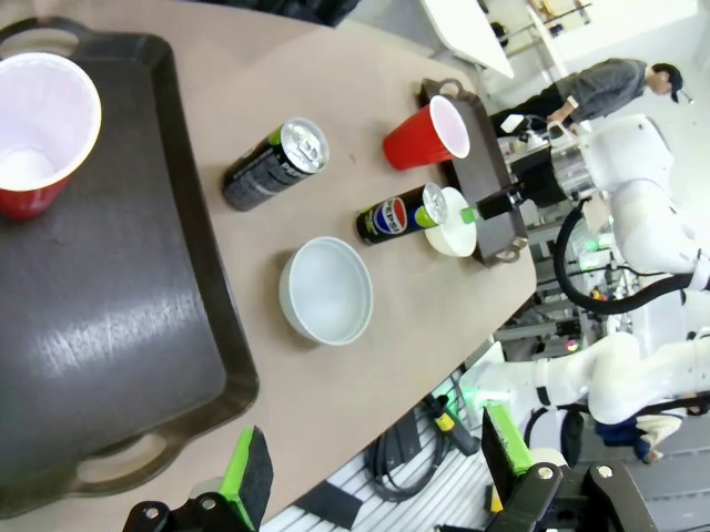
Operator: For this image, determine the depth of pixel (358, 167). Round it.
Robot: I'd estimate 58 cm.
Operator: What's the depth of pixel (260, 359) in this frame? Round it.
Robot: Somewhere near 41 cm.
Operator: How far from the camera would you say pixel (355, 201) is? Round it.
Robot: 56 cm, roughly.
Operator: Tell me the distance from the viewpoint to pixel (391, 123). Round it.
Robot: It's 65 cm away.
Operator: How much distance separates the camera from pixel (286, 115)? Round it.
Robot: It's 50 cm away.
